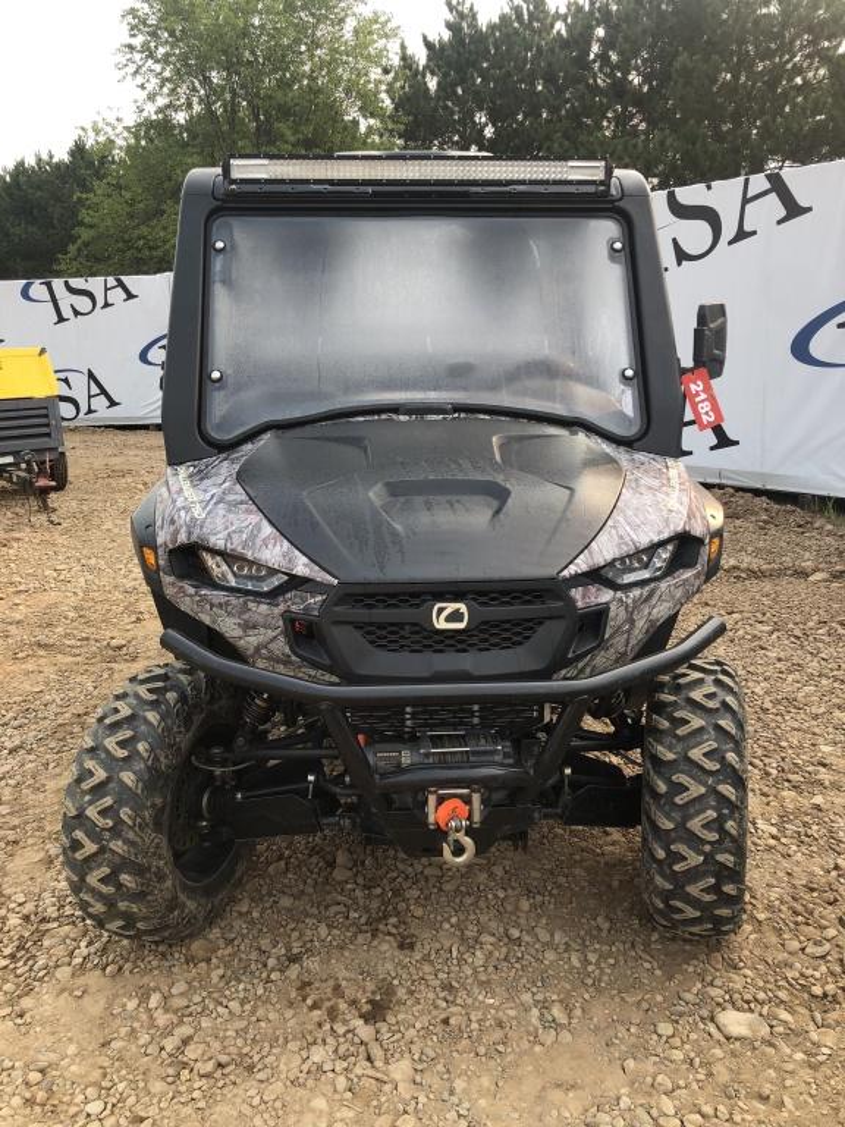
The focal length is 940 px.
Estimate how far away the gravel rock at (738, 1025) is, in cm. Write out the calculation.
Edge pixels: (714, 1023), (768, 1025)
Physical size ≈ 14.5 cm
Size in pixels = √((768 − 714)² + (1025 − 1023)²) = 54 px
Depth = focal length × physical size / size in pixels = 940 × 14.5 / 54 = 252.4 cm
